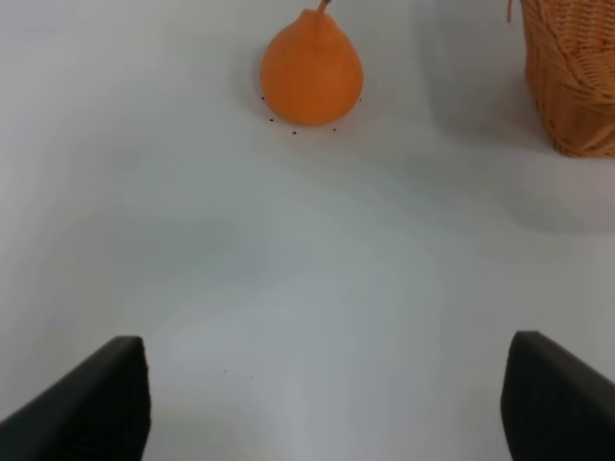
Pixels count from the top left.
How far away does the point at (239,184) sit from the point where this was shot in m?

Looks like 0.453 metres.

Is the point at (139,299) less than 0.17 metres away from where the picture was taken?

no

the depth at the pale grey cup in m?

I can't find the pale grey cup in this picture.

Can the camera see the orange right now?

yes

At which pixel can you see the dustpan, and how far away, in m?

I don't see the dustpan anywhere in the frame.

